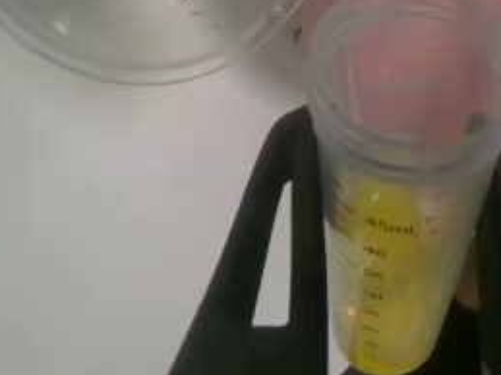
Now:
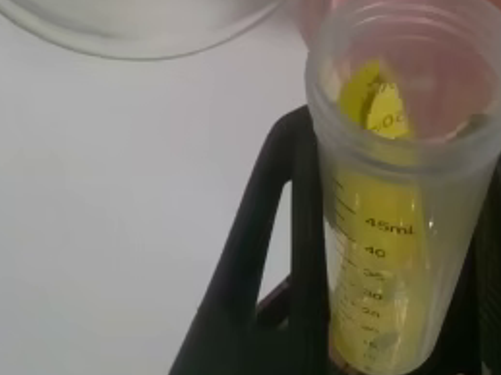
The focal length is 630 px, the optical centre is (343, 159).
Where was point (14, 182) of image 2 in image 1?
[75, 257]
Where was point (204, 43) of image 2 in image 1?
[243, 123]
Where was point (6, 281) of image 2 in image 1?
[69, 358]
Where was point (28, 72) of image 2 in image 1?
[85, 152]
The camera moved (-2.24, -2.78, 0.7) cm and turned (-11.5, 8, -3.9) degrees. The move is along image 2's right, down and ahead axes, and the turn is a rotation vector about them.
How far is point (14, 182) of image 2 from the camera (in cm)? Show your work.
In image 1: (75, 257)
Lens distortion: small
Without the rotation = (75, 257) rotated by (11.5, -8, 3.9) degrees = (-36, 109)
Disparity in y = 109 - 182 = -73 px
Pixels from centre = 109 - 159 = -50 px
Depth = (focal length * move down - pixels from centre * move ahead) / disparity = (630 * (-2.78) - (-50) * 0.7) / (-73) = (-1751.4 - (-35)) / (-73) = -1716.4 / (-73) = 23.5 cm
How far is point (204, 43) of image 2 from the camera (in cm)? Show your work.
In image 1: (243, 123)
Lens distortion: small
Without the rotation = (243, 123) rotated by (11.5, -8, 3.9) degrees = (152, -21)
Disparity in y = -21 - 43 = -64 px
Pixels from centre = -21 - 159 = -180 px
Depth = (focal length * move down - pixels from centre * move ahead) / disparity = (630 * (-2.78) - (-180) * 0.7) / (-64) = (-1751.4 - (-126)) / (-64) = -1625.4 / (-64) = 25.4 cm
